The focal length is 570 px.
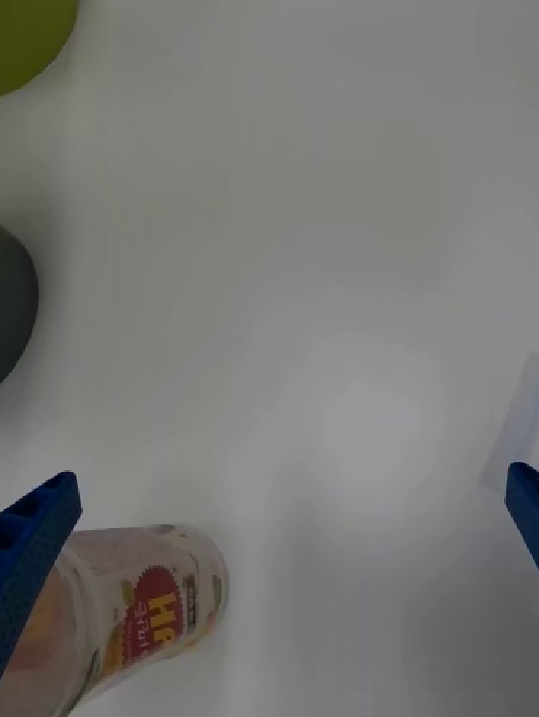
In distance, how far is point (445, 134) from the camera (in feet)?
1.198

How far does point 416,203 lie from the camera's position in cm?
36.0

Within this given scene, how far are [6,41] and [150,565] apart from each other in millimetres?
408

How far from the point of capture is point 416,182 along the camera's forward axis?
0.363 metres

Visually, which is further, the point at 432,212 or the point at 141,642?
the point at 432,212

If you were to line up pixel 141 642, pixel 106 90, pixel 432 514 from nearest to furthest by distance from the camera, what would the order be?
pixel 141 642 < pixel 432 514 < pixel 106 90

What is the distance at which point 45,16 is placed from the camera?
0.446 m

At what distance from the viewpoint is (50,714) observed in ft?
0.637

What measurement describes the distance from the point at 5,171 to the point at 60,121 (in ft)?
0.195

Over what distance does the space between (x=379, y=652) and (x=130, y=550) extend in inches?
5.88

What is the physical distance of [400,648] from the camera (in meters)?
0.307

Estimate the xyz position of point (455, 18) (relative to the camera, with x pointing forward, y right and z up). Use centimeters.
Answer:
(38.3, 13.2, 24.2)

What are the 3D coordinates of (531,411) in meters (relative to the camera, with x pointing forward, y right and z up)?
(0.316, 0.147, -0.030)

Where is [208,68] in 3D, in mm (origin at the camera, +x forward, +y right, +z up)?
(425, -47, 222)

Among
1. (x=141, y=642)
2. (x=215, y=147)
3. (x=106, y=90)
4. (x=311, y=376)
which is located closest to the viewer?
(x=141, y=642)

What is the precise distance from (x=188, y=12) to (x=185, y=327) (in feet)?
0.868

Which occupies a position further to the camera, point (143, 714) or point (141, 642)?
point (143, 714)

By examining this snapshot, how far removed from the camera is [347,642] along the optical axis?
314 mm

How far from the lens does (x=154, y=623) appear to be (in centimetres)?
25.5

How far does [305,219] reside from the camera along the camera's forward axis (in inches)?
14.79

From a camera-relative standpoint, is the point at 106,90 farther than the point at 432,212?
Yes

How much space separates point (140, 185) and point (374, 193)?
172 mm
